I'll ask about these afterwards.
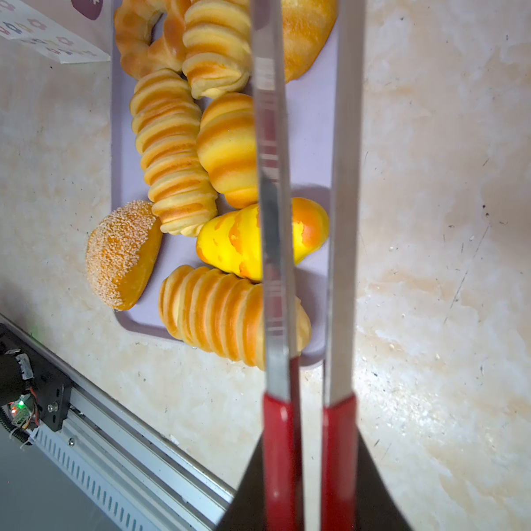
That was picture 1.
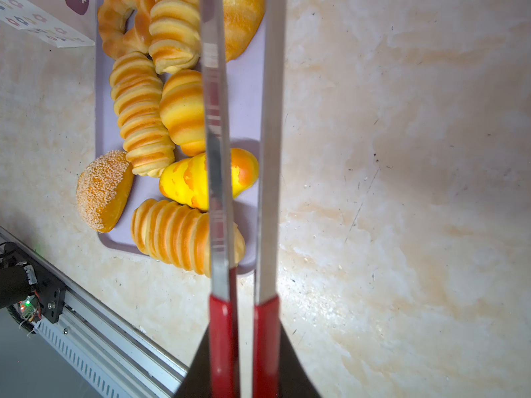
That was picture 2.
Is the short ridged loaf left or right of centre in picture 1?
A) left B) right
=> A)
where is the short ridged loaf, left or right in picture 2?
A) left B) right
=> A)
